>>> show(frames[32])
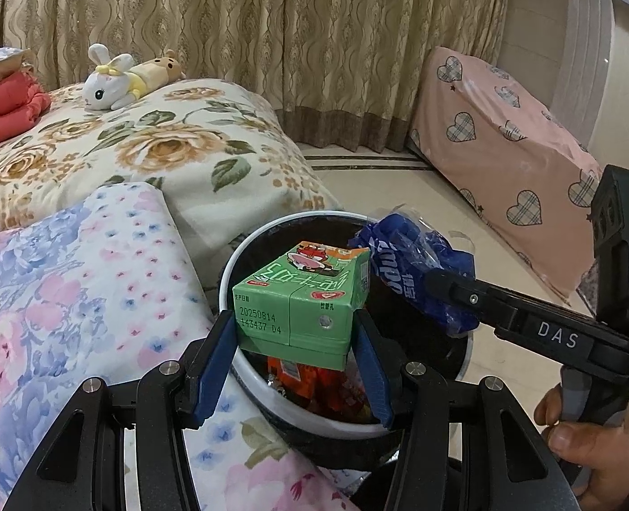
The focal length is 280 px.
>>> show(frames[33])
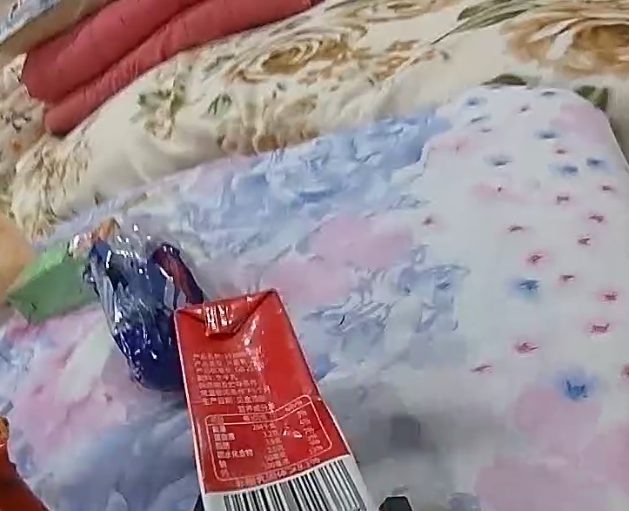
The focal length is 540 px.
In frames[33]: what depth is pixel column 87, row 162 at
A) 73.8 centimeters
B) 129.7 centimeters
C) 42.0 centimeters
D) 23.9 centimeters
A
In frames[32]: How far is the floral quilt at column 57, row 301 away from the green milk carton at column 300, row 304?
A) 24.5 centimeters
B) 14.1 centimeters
A
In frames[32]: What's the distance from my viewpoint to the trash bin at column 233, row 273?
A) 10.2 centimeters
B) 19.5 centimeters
B
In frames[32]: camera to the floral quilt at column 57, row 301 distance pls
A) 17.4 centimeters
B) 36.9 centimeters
A
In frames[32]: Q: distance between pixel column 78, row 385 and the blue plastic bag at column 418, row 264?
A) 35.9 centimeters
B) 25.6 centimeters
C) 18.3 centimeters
B
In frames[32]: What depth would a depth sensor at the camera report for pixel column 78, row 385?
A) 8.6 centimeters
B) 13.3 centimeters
B
